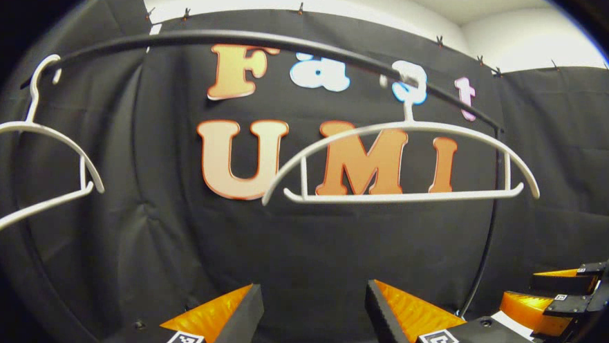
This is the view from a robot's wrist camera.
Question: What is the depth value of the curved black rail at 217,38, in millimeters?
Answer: 145 mm.

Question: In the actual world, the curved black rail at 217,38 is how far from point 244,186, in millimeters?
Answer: 588 mm.

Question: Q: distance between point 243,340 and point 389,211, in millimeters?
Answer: 795 mm.

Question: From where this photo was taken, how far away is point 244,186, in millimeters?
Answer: 691 mm.

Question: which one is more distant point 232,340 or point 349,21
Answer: Point 349,21.

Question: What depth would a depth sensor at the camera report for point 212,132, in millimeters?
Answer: 675 mm.

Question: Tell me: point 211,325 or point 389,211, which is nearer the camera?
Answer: Point 211,325.

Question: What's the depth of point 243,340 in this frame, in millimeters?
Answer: 84 mm.

